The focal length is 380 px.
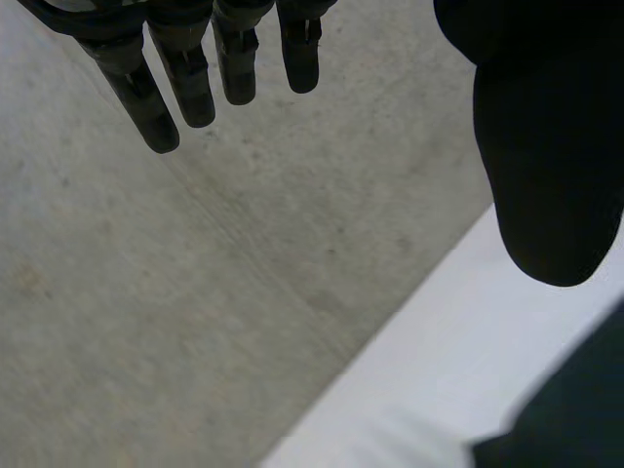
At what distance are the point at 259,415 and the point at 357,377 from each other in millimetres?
155

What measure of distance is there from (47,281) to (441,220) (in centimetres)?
63.3

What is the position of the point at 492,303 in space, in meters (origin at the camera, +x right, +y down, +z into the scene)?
(0.209, 0.077, 0.443)

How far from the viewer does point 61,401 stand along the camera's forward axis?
495mm

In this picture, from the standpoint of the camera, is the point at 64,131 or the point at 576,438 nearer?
the point at 576,438

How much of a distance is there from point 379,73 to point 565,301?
0.53 metres

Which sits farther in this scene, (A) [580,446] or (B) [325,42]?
(B) [325,42]

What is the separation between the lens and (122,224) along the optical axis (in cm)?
55.1

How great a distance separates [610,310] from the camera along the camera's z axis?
30.7cm

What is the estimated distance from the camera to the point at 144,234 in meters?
0.56

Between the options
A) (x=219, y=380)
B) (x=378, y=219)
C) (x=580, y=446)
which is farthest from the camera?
(x=378, y=219)

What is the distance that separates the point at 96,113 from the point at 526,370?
63.4 centimetres

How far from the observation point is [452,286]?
568 millimetres

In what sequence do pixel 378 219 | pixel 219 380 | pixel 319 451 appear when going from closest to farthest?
pixel 319 451 < pixel 219 380 < pixel 378 219

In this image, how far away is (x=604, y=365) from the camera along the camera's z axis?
0.27 meters

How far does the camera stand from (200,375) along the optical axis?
0.55 meters

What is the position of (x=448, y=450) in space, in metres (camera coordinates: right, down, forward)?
(0.111, 0.175, 0.311)

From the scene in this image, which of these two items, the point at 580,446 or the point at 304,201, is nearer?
the point at 580,446

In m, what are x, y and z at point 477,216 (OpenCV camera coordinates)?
(0.315, -0.039, 0.732)

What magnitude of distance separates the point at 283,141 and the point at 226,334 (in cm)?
32.4

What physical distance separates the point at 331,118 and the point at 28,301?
53.5cm

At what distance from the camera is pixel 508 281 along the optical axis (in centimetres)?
45.9

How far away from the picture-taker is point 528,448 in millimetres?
261
